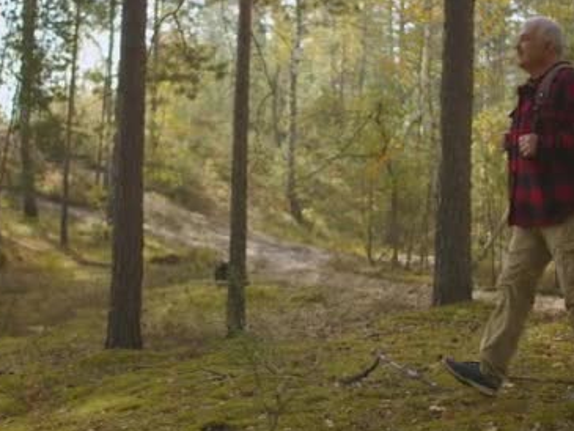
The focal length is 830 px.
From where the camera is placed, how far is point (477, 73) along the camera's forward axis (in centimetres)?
2129

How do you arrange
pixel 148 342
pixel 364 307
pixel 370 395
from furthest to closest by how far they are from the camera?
1. pixel 364 307
2. pixel 148 342
3. pixel 370 395

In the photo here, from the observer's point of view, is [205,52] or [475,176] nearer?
[205,52]

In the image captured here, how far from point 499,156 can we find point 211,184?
22005mm

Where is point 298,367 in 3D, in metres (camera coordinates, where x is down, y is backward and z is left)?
(1.38, -7.57, -0.10)

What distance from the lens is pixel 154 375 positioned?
820 cm

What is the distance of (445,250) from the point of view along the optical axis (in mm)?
10185

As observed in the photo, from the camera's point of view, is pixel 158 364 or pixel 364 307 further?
pixel 364 307

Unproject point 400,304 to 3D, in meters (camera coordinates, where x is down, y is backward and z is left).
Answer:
(1.34, -12.56, -1.71)

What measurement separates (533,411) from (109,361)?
567 cm

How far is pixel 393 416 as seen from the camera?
5331 mm

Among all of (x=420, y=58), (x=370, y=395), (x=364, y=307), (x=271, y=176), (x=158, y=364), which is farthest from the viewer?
(x=271, y=176)

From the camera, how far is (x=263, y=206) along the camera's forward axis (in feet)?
118

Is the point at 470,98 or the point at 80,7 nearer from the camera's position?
the point at 470,98

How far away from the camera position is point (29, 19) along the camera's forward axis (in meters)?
18.0

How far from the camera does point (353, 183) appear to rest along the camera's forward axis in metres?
22.3

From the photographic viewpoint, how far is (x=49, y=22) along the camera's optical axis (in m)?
18.5

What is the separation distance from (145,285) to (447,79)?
10.0 m

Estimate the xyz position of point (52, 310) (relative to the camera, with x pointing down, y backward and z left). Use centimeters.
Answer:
(163, -1432, 400)

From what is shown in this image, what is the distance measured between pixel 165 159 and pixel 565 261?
27.2m

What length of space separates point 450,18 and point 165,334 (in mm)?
5616

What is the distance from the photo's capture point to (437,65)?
1185 inches

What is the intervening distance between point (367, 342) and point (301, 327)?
9.51ft
